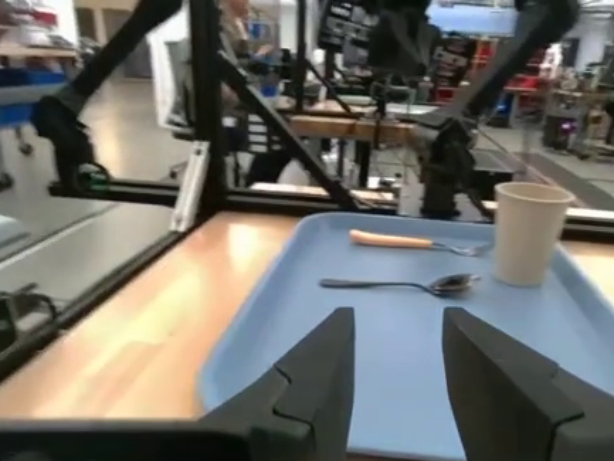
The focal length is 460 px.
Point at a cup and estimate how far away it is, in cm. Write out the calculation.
Location: (531, 233)
Endpoints: (529, 286), (535, 184)
Size in pixels = sqrt((535 - 529)^2 + (286 - 184)^2) = 102 px
Physical size ≈ 11.5 cm
Distance from the camera = focal length * physical size / size in pixels = 460 * 11.5 / 102 = 51.9 cm
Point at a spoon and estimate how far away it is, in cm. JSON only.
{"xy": [451, 285], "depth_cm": 50.2}
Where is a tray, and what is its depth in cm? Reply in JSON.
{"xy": [414, 348], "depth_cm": 39.8}
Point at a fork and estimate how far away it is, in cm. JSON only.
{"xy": [416, 243], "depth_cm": 60.8}
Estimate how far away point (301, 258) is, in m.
0.559
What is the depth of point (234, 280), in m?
0.512
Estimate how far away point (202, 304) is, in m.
0.456
